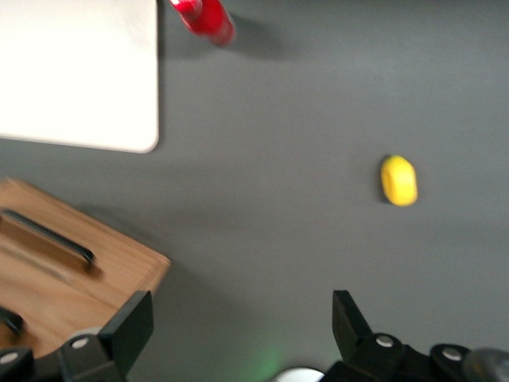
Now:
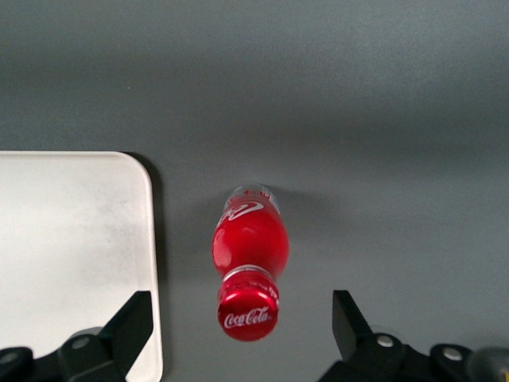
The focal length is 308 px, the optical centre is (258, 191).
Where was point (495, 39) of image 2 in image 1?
out of view
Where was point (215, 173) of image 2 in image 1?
out of view
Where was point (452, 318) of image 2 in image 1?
[348, 126]
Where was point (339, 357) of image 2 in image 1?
on the gripper
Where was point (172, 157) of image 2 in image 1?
out of view
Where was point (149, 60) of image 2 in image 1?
out of view
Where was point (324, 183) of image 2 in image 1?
[266, 14]
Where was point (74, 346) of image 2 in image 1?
on the gripper
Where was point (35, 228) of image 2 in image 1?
[85, 28]
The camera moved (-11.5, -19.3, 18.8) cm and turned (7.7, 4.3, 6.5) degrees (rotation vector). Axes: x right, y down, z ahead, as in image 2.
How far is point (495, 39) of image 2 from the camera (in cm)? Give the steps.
Match in image 1: out of view, so can't triangulate
Depth ≈ 28.1 cm
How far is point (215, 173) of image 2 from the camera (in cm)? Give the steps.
Match in image 1: out of view, so can't triangulate
Depth ≈ 29.3 cm
